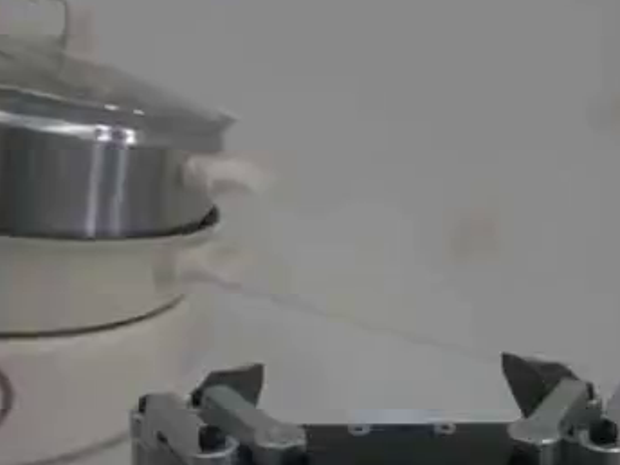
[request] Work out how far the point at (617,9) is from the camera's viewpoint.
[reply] Around 60.6 cm.
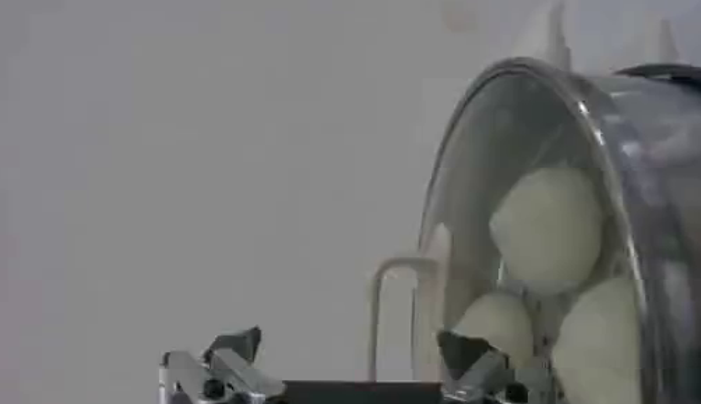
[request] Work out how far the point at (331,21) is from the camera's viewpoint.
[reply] Around 58.3 cm.
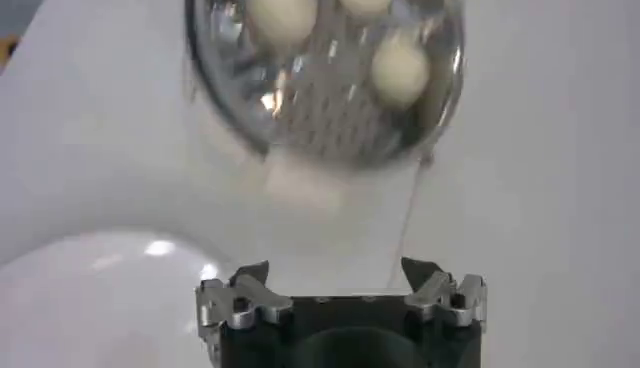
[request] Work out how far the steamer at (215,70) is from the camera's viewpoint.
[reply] Around 29.5 cm.
